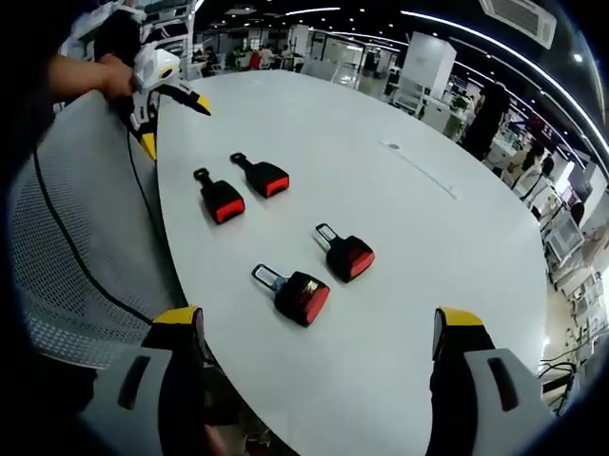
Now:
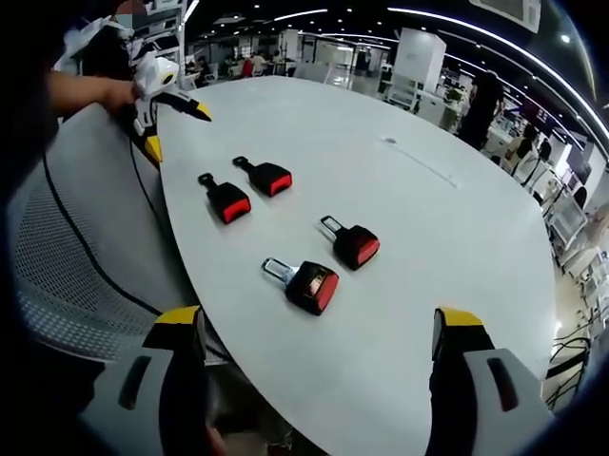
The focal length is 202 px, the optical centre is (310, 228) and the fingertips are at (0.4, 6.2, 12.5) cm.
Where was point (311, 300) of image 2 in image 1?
[299, 312]
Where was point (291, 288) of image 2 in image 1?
[280, 298]
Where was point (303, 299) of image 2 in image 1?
[291, 310]
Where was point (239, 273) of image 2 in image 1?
[229, 277]
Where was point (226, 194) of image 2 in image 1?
[221, 193]
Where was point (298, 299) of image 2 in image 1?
[286, 310]
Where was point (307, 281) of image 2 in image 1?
[297, 292]
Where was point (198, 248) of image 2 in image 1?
[189, 248]
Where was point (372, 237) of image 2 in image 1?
[367, 249]
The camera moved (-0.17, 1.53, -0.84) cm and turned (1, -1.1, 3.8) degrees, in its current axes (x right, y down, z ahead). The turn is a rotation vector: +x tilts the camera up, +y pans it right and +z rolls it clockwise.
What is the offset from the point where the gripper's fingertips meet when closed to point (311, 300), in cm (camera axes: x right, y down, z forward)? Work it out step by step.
Same point in image 1: (299, 312)
Lens distortion: too large to triangulate
Depth ≈ 21.3 cm
Right of the camera ≈ 0.1 cm
Down from the camera ≈ 7.9 cm
Offset = (right, down, depth) - fingertips = (0.1, 7.9, 21.3) - (0.4, 6.2, 12.5) = (-0.3, 1.7, 8.8) cm
If I closed now, would that point be between the fingertips? no
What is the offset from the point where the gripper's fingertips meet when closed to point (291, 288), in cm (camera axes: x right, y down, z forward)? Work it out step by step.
Same point in image 1: (280, 298)
Lens distortion: too large to triangulate
Depth ≈ 22.4 cm
Right of the camera ≈ -2.2 cm
Down from the camera ≈ 6.8 cm
Offset = (right, down, depth) - fingertips = (-2.2, 6.8, 22.4) - (0.4, 6.2, 12.5) = (-2.6, 0.6, 9.9) cm
If I closed now, would that point be between the fingertips? no
